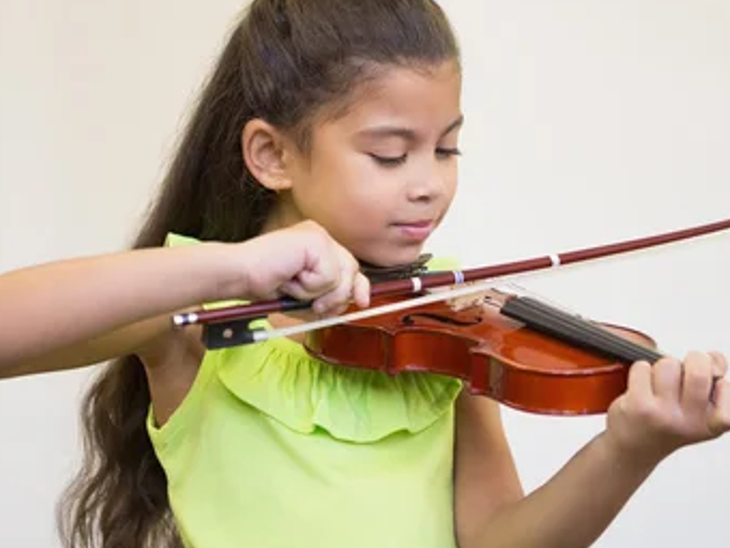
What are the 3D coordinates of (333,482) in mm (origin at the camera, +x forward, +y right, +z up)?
(2908, -26, -174)

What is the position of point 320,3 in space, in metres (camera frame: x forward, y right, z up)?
(3.21, -0.04, 0.25)

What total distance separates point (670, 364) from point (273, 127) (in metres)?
0.73

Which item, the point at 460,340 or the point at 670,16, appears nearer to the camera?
the point at 460,340

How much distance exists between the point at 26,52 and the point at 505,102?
95.9 inches

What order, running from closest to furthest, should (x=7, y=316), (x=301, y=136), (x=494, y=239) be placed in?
1. (x=7, y=316)
2. (x=301, y=136)
3. (x=494, y=239)

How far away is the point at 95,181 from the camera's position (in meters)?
8.63

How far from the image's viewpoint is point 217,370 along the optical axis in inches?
120

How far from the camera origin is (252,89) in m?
3.27

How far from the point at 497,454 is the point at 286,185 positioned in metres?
0.31

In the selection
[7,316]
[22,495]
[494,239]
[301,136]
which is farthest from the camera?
[22,495]

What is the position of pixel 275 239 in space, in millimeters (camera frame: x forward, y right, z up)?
(2622, -67, 26)

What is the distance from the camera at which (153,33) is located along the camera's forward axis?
8304mm

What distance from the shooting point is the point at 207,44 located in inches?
312

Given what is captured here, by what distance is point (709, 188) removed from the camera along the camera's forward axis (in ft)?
22.7

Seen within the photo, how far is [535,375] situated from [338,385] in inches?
13.3

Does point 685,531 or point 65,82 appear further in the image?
point 65,82

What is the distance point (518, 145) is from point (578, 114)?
7.6 inches

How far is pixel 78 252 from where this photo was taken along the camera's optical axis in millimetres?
8720

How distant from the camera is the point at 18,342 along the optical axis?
8.57 feet

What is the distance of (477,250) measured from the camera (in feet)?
21.2

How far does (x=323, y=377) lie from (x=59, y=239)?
5728 mm
